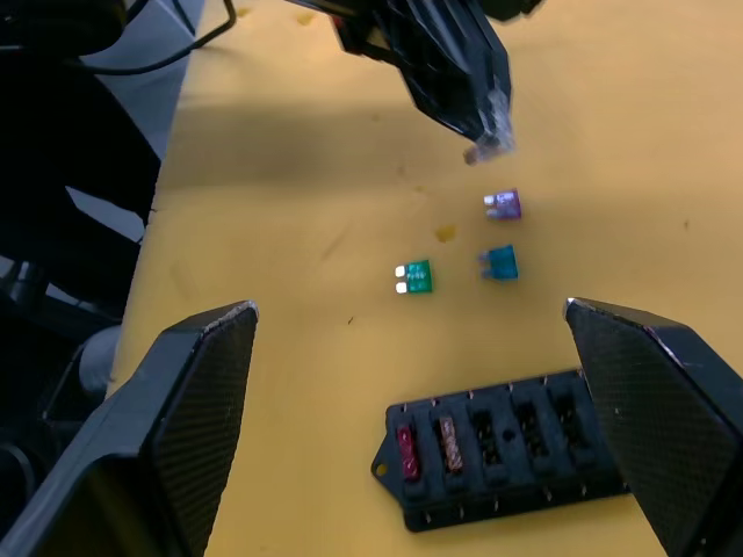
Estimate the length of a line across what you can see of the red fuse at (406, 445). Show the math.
True size ≈ 1.9 cm
Edges: (404, 426), (412, 480)
Size in pixels = sqrt((412 - 404)^2 + (480 - 426)^2) = 55 px
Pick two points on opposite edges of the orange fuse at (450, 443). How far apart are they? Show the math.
True size ≈ 2.0 cm
Edges: (445, 417), (456, 473)
Size in pixels = sqrt((456 - 445)^2 + (473 - 417)^2) = 57 px
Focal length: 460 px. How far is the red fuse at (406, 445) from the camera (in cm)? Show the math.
Distance from the camera = focal length * true size / size in pixels = 460 * 1.9 / 55 = 15.9 cm
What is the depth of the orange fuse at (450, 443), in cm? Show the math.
Distance from the camera = focal length * true size / size in pixels = 460 * 2.0 / 57 = 16.1 cm
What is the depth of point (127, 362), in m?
0.238
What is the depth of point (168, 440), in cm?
6.1
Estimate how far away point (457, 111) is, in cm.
13.6
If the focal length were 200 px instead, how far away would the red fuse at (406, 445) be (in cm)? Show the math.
Distance from the camera = focal length * true size / size in pixels = 200 * 1.9 / 55 = 6.9 cm
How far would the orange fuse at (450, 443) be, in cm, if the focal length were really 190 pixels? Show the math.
Distance from the camera = focal length * true size / size in pixels = 190 * 2.0 / 57 = 6.7 cm
